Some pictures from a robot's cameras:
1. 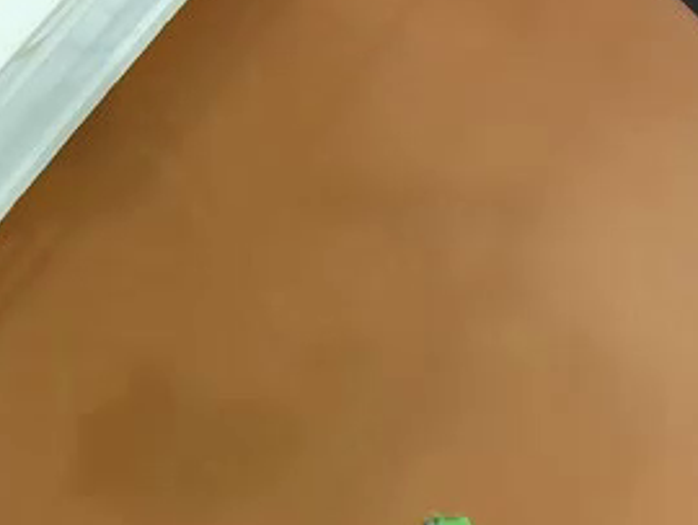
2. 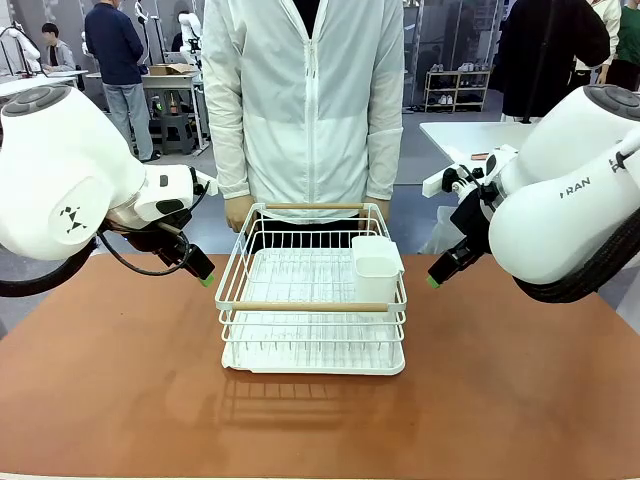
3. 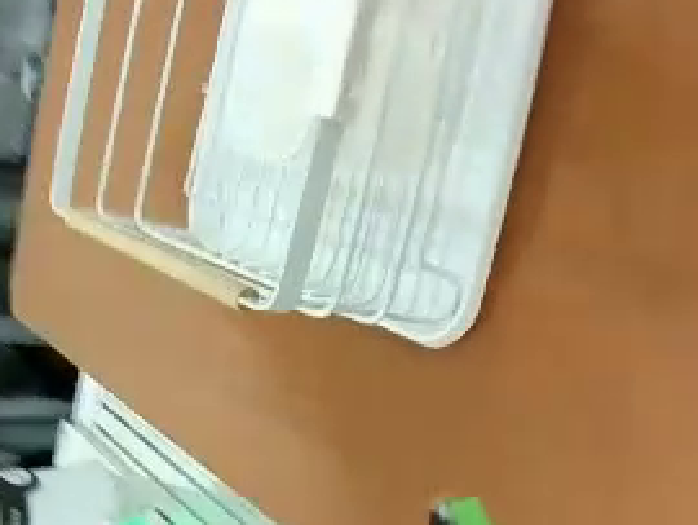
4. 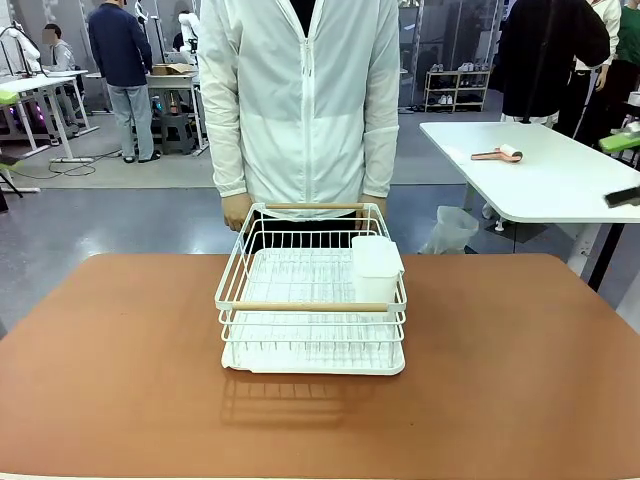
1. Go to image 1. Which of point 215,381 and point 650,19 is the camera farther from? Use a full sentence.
In terms of distance to the camera, between point 215,381 and point 650,19 the larger belongs to point 650,19.
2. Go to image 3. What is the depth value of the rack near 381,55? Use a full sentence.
Seen from the camera, the rack near 381,55 lies at a depth of 45.9 centimetres.
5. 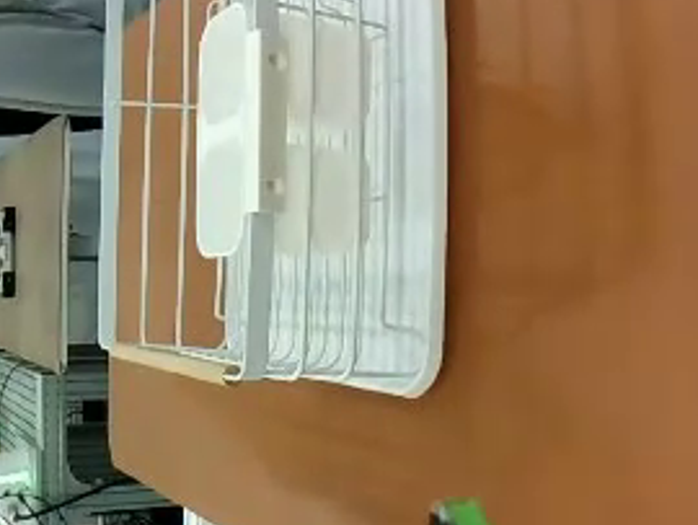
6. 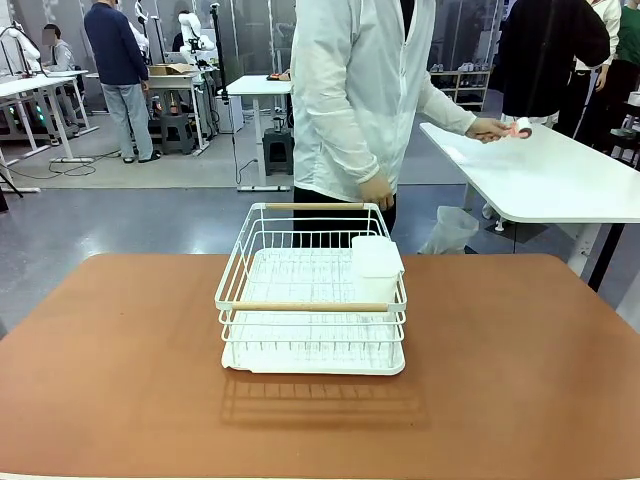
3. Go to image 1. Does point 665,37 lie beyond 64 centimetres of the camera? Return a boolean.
False
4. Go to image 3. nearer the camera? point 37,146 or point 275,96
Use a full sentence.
Weighing point 37,146 against point 275,96 for camera distance, the nearer is point 275,96.
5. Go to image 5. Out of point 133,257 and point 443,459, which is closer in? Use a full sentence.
Of point 133,257 and point 443,459, the one in front from the camera's view is point 443,459.
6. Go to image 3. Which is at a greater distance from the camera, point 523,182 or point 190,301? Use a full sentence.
Comparing point 190,301 and point 523,182, the more distant object is point 190,301.
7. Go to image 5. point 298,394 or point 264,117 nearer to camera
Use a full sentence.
When point 298,394 and point 264,117 are compared by distance to the camera, the closer is point 264,117.
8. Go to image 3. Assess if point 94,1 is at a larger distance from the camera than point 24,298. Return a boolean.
False
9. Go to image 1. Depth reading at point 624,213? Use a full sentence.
By my estimate, point 624,213 is 36.3 centimetres from the camera.
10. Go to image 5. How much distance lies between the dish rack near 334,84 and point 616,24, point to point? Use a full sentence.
From the dish rack near 334,84 to point 616,24 it is 18.0 centimetres.
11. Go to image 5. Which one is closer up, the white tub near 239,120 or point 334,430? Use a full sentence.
Of point 334,430 and the white tub near 239,120, the one nearer the lens is the white tub near 239,120.
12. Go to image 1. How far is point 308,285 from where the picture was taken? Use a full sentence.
The estimated depth of point 308,285 from the camera is 31.4 centimetres.
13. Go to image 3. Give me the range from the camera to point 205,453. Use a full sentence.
Point 205,453 is at a depth of 73.7 centimetres.
